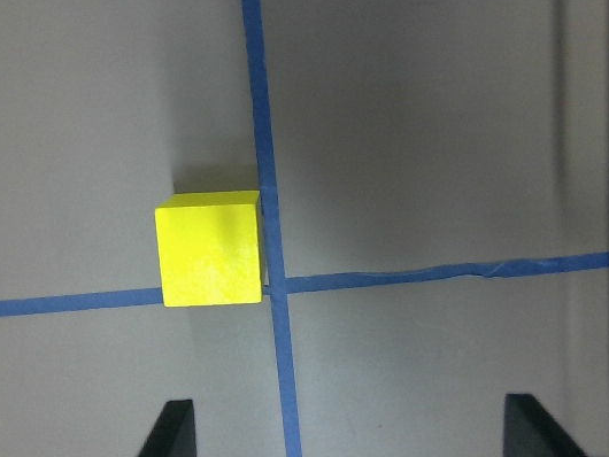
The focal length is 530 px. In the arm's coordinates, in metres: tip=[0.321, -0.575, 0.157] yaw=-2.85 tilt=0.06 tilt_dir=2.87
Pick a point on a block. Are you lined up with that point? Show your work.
Block: pixel (208, 235)
Going straight down, the gripper lands at: (314, 276)
Error right in the picture ≈ -0.054 m
Error up in the picture ≈ 0.035 m
Picture right, in the arm's axes = (cos(yaw), sin(yaw)) = (cos(-2.85), sin(-2.85)) = (-0.958, -0.287)
Picture up, in the arm's axes = (-sin(yaw), cos(yaw)) = (0.287, -0.958)
Move = error right × picture right + error up × picture up = -0.054 × (-0.958, -0.287) + 0.035 × (0.287, -0.958) = (0.062, -0.018) m
New position = tip + move = (0.321, -0.575) + (0.062, -0.018) = (0.383, -0.593) m
Distance to move = √(0.062² + (-0.018)²) = 0.065 m
Lined up (within 0.02 m)? 0.065 ≥ 0.02, so no
